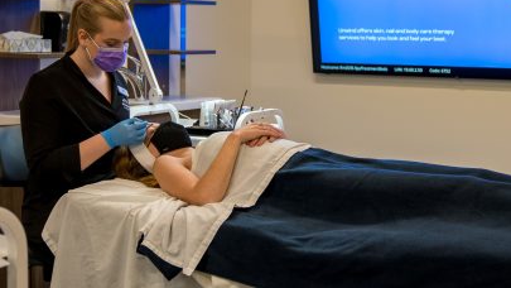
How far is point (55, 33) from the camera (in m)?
3.318
